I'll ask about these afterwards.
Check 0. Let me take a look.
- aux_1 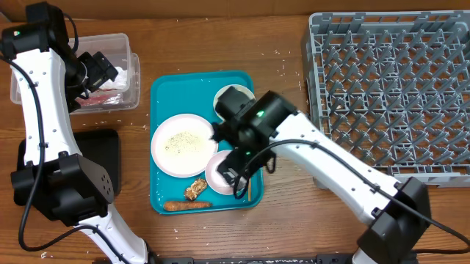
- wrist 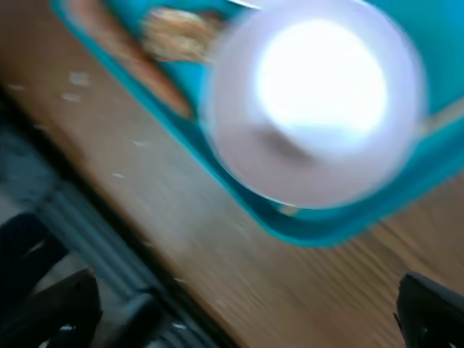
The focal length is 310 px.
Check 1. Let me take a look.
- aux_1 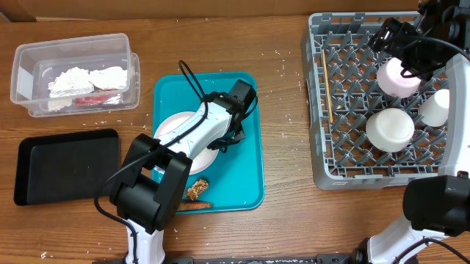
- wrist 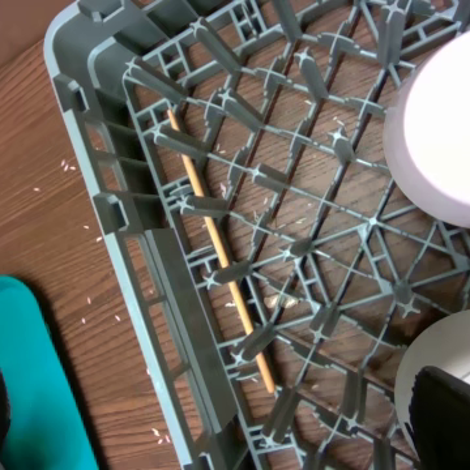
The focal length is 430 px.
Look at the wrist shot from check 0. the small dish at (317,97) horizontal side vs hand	Right
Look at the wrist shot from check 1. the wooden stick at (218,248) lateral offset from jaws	7 mm right
